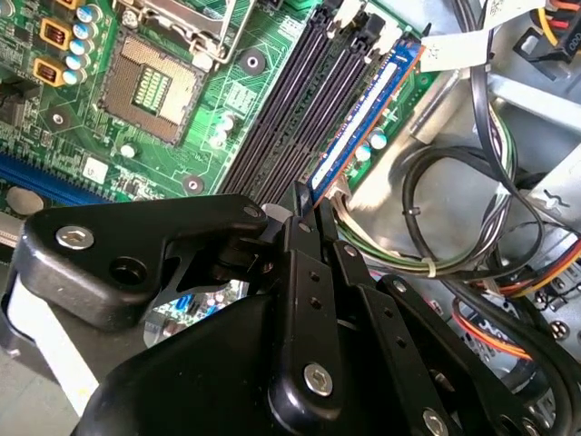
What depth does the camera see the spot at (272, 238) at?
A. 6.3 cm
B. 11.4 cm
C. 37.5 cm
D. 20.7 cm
B
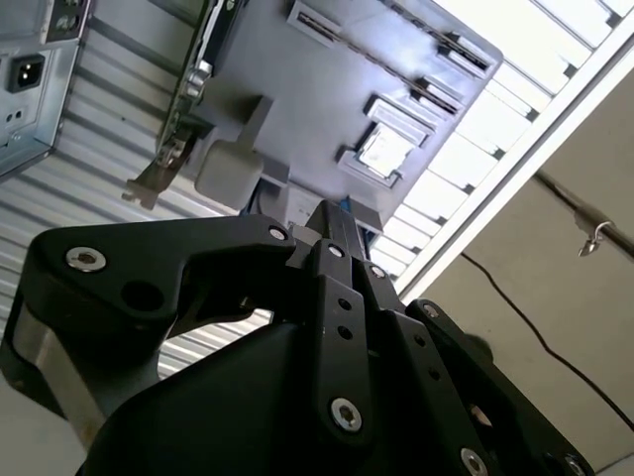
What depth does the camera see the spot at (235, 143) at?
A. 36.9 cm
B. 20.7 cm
B
